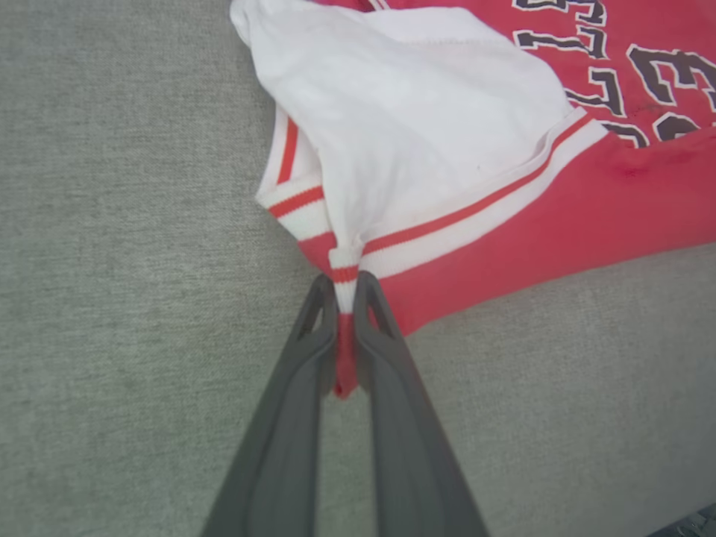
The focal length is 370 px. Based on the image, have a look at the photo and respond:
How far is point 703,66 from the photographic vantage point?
0.210 meters

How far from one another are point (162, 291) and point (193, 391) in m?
0.036

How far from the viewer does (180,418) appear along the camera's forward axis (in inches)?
4.95

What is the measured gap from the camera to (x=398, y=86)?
138 mm

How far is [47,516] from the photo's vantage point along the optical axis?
114mm

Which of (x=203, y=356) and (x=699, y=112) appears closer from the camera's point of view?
(x=203, y=356)

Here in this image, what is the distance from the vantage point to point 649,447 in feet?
0.564

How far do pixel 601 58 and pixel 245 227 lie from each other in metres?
0.210

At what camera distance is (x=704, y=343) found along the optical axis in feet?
0.591

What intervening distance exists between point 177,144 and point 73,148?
37 mm

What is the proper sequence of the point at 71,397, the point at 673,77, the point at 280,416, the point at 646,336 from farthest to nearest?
the point at 673,77
the point at 646,336
the point at 71,397
the point at 280,416

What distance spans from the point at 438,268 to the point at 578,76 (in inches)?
5.51

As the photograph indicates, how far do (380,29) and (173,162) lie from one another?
0.328ft

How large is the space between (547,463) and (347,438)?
0.294 feet

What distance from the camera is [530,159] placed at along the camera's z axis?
0.154m

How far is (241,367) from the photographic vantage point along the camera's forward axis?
0.132 meters

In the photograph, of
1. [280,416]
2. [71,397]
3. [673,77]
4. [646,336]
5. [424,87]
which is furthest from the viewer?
[673,77]

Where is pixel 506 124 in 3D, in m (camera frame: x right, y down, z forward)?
(0.062, -0.061, 0.150)

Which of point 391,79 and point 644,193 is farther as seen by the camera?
point 644,193

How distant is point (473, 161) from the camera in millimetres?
146

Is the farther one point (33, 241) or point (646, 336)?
point (646, 336)

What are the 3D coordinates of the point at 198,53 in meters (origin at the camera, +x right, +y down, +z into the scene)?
(-0.067, -0.091, 0.150)

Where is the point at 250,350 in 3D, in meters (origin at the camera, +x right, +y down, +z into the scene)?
(-0.038, 0.029, 0.133)
